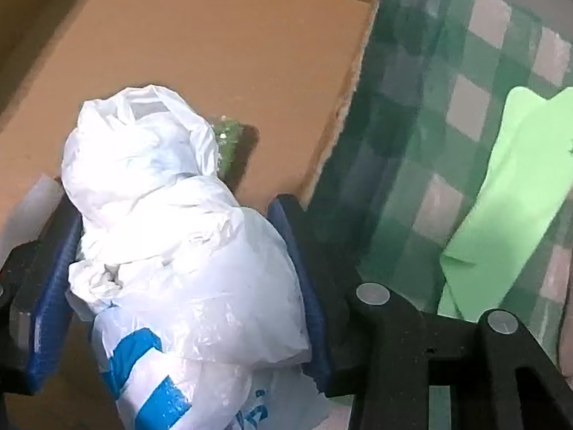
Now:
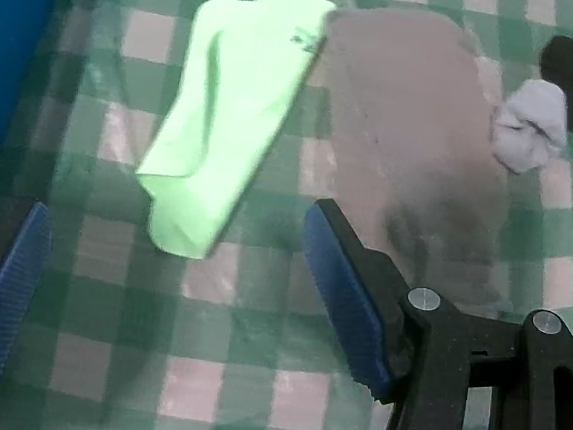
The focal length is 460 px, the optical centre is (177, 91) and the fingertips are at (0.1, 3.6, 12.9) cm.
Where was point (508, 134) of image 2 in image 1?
out of view
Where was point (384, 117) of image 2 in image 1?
out of view
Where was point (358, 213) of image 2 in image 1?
out of view
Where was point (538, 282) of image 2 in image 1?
out of view
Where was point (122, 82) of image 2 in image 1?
[443, 152]
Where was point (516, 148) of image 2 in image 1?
out of view
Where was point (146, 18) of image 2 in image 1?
[467, 86]
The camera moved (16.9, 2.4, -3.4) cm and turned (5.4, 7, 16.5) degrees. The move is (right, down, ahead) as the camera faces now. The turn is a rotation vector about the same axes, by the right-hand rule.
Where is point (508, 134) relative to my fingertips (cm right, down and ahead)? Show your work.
Same point in image 1: out of view, so can't triangulate
Estimated depth ≈ 23.2 cm
Right of the camera ≈ 20.7 cm
Down from the camera ≈ 2.7 cm
From the fingertips = (right, down, depth) - fingertips = (20.7, 2.7, 23.2) - (0.1, 3.6, 12.9) = (20.6, -0.9, 10.3) cm
Between the fingers? no
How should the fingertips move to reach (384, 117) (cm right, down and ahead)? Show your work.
Same point in image 1: out of view, so can't triangulate
Estimated depth ≈ 24.6 cm
Right of the camera ≈ 12.0 cm
Down from the camera ≈ 1.5 cm
From the fingertips = (right, down, depth) - fingertips = (12.0, 1.5, 24.6) - (0.1, 3.6, 12.9) = (11.9, -2.1, 11.7) cm
Between the fingers? no
